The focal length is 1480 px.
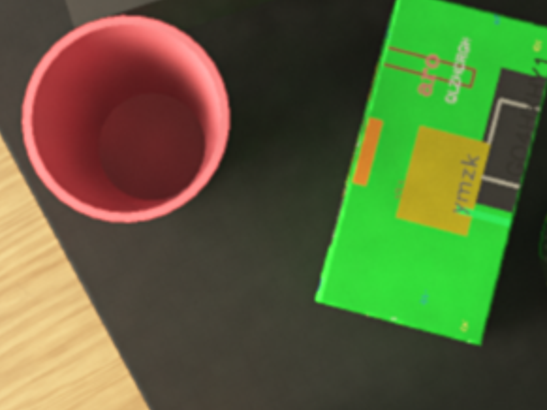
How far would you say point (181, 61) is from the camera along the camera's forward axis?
0.57 meters

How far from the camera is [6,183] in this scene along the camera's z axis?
133.4 cm

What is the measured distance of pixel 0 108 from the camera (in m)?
0.65

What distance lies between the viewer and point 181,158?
646 millimetres

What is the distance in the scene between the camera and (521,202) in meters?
0.65

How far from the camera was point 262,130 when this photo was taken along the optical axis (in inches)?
25.60

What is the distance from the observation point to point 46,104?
56.0 centimetres
